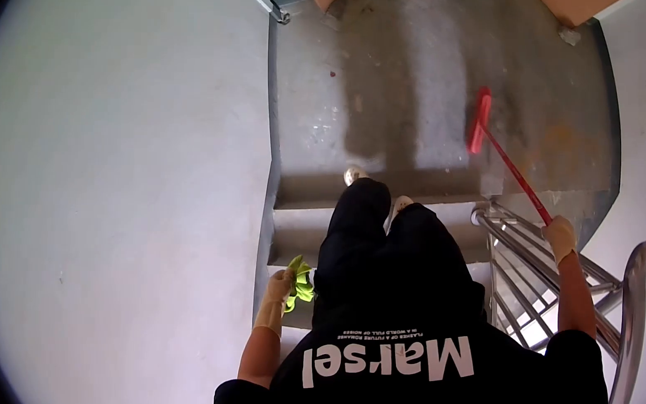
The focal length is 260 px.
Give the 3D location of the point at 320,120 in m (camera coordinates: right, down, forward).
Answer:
(-0.018, -0.467, 1.409)

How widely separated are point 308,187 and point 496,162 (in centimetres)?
113.3

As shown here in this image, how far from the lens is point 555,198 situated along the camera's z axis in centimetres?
126.1

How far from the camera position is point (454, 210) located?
1.15 m

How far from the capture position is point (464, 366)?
0.15 meters

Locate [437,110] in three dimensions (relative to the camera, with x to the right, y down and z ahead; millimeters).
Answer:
(637, -516, 1259)

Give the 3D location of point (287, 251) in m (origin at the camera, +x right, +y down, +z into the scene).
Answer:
(-0.218, 0.302, 1.523)

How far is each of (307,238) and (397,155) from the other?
2.272ft

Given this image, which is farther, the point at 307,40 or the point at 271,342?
the point at 307,40

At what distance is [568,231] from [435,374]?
1.414 feet

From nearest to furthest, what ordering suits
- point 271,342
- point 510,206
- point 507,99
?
point 271,342, point 507,99, point 510,206

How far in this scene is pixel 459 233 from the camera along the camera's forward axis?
3.874ft

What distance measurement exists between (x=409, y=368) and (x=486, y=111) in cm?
123.6

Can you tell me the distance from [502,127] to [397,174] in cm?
72.3

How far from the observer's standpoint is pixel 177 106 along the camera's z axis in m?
0.66

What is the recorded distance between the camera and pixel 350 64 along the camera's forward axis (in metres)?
1.29

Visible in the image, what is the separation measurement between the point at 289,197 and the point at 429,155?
33.10 inches

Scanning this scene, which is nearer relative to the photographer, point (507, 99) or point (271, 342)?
point (271, 342)

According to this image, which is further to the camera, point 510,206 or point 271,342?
point 510,206

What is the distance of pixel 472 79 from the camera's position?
3.805 feet

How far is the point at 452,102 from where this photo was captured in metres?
1.23

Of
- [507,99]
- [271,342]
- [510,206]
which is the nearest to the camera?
[271,342]

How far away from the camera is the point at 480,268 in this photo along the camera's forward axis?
1019mm
